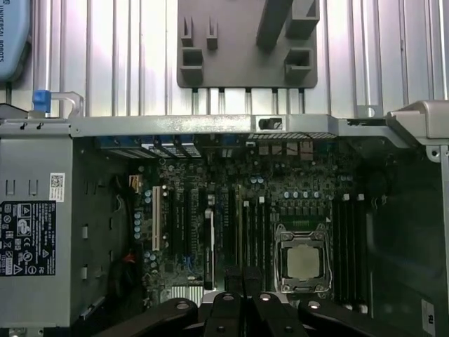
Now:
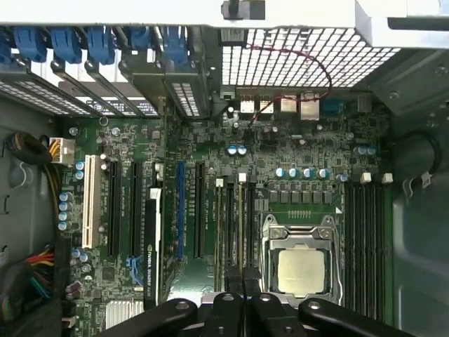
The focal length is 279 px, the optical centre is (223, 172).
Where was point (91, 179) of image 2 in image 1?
[157, 203]
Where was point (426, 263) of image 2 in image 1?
[385, 254]
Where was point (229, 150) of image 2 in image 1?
[251, 180]
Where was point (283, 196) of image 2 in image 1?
[289, 211]
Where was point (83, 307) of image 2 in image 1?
[151, 291]
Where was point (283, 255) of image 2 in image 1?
[290, 252]
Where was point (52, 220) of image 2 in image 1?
[128, 231]
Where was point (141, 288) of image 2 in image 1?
[193, 278]
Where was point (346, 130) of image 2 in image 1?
[333, 163]
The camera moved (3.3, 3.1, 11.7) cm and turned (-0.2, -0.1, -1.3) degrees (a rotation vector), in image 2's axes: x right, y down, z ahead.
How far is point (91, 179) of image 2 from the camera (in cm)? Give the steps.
Match in image 1: (157, 203)
Lens distortion: small
With the camera's turn undone = (157, 203) rotated by (0.2, 0.1, 1.3) degrees = (157, 201)
Shift in x = 157 - 91 = 66 px
Pixels from centre = 157 - 223 = -66 px
Depth = (focal length · move right - pixels from centre · move ahead) / shift = (279 · 3.3 - (-66) · 11.7) / 66 = (920.7 - (-772.2)) / 66 = 1692.9 / 66 = 25.7 cm
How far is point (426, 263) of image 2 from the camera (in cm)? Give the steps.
Match in image 1: (385, 254)
Lens distortion: small
With the camera's turn undone = (385, 254) rotated by (0.2, 0.1, 1.3) degrees = (384, 257)
Shift in x = 384 - 426 = -42 px
Pixels from centre = 384 - 223 = 161 px
Depth = (focal length · move right - pixels from centre · move ahead) / shift = (279 · 3.3 - 161 · 11.7) / (-42) = (920.7 - 1883.7) / (-42) = -963 / (-42) = 22.9 cm
